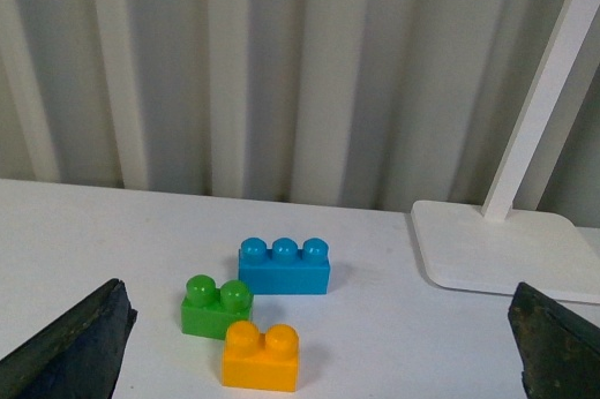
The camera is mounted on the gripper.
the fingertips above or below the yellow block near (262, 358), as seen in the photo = above
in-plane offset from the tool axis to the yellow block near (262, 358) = 1.7cm to the left, 23.2cm down
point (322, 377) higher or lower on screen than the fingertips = lower
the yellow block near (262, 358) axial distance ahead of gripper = 19.3cm
